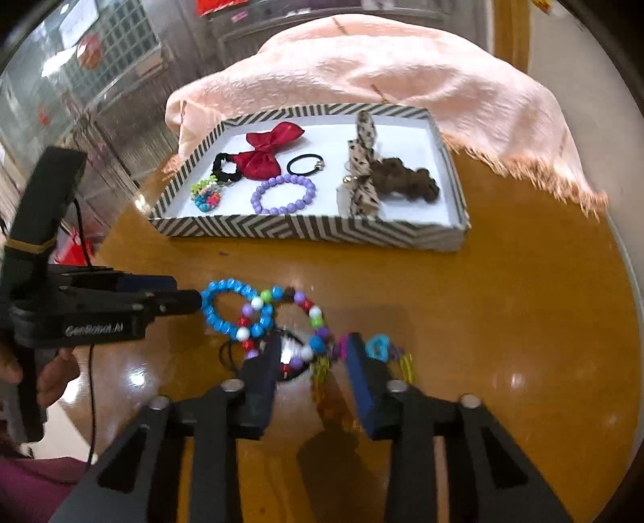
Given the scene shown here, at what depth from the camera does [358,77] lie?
0.293m

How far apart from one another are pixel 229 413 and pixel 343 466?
112 mm

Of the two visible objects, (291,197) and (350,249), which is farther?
(291,197)

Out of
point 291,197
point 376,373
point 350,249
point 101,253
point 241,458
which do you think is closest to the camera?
point 376,373

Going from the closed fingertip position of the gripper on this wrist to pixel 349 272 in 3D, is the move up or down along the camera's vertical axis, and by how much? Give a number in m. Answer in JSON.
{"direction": "up", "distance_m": 0.038}

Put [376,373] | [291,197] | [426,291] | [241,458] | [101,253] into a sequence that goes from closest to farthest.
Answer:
1. [376,373]
2. [241,458]
3. [426,291]
4. [291,197]
5. [101,253]

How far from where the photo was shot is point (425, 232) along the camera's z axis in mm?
176

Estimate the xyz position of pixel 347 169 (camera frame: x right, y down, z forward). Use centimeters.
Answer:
(4.0, -11.9, 25.7)

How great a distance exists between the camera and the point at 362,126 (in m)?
0.224

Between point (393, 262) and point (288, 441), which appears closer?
point (288, 441)

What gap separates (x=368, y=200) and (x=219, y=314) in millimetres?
154

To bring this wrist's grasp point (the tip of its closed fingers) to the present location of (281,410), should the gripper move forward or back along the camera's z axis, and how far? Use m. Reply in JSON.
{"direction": "forward", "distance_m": 0.024}

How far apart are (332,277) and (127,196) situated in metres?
1.547

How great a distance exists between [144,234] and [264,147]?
0.684ft

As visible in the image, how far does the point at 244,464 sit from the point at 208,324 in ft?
0.395

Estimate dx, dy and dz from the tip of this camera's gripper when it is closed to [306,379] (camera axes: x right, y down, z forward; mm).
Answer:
(-4, 36, 32)

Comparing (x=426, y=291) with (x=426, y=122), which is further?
(x=426, y=122)

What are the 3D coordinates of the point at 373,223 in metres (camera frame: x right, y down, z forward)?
(0.047, -0.039, 0.179)

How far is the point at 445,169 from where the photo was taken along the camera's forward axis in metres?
0.214

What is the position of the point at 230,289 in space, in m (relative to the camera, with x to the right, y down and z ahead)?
(-0.071, 0.013, 0.208)

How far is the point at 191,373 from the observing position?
0.584 feet

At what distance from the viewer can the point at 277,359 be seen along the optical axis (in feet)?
0.332

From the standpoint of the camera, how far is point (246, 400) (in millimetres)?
73

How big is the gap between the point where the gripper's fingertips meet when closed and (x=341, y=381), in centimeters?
4.9

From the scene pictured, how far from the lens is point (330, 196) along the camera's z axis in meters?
0.244

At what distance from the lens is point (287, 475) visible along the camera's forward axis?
4.99 inches

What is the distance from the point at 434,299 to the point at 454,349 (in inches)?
1.67
